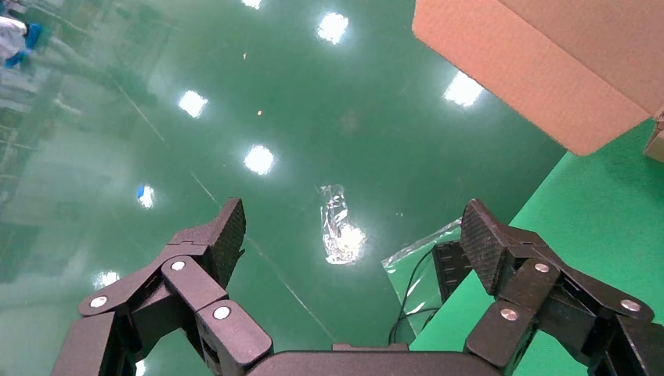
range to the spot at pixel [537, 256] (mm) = 111
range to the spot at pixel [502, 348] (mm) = 74
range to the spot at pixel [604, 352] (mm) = 91
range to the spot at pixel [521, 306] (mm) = 86
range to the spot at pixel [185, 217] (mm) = 436
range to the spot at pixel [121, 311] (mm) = 91
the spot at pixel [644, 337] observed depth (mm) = 82
